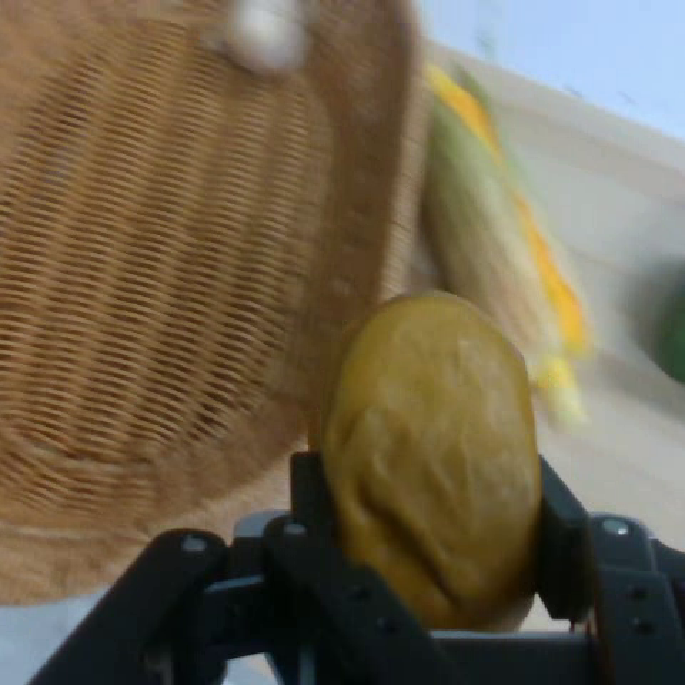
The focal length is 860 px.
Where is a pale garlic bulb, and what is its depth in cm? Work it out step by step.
Pixel: (261, 30)
Edge pixels: (226, 35), (306, 35)
Apparent size = 306 − 226 = 80 px
True size ≈ 4.3 cm
Depth = focal length × true size ÷ apparent size = 860 × 4.3 ÷ 80 = 46.2 cm
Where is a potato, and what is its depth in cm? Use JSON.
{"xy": [435, 454], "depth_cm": 15.1}
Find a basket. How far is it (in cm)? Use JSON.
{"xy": [103, 286], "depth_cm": 42.8}
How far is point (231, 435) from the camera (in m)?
0.399
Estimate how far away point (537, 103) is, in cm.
47.9
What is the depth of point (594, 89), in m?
0.482
